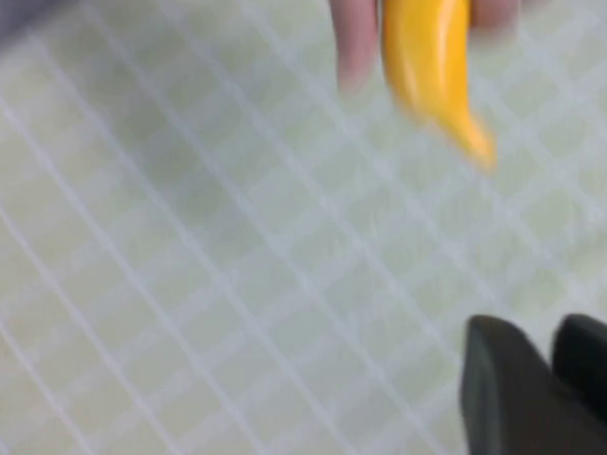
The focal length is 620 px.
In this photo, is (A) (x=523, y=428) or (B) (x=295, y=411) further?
(B) (x=295, y=411)

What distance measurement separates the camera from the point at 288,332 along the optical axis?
0.43 meters

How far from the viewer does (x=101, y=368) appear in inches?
17.30

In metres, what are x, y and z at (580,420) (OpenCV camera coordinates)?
(0.033, 0.023, 0.074)

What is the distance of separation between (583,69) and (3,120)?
16.95 inches

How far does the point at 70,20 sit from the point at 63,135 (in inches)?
3.61

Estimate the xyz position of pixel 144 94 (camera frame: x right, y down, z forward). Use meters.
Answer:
(-0.120, -0.100, 0.471)

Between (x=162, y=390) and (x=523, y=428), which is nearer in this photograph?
(x=523, y=428)

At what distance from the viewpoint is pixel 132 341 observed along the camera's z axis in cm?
44.1

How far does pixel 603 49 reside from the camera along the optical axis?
45.3cm

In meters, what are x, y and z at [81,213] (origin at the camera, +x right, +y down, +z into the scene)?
(-0.164, -0.010, 0.459)

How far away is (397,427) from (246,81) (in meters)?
0.27

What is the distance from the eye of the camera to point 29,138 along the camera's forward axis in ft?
1.54

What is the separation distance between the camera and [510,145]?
0.44m

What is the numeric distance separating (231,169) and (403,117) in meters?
0.13

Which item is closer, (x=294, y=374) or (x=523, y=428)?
(x=523, y=428)

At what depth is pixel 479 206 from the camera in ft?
1.44

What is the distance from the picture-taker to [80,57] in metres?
0.48

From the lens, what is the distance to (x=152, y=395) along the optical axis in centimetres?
43.4

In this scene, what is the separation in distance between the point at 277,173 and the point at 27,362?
22.5 centimetres

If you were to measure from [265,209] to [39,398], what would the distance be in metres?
0.21
